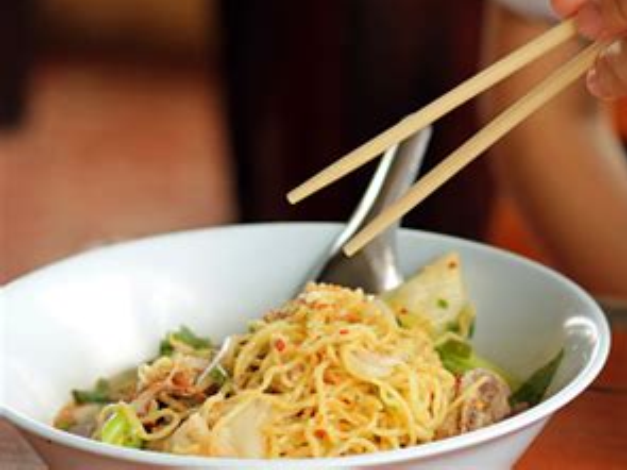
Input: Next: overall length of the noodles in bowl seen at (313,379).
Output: approx. 0.148 meters
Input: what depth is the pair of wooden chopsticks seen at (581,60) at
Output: approx. 0.786 meters
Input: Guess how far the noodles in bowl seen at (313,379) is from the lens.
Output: approx. 0.760 meters
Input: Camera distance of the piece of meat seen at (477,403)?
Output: approx. 0.774 meters
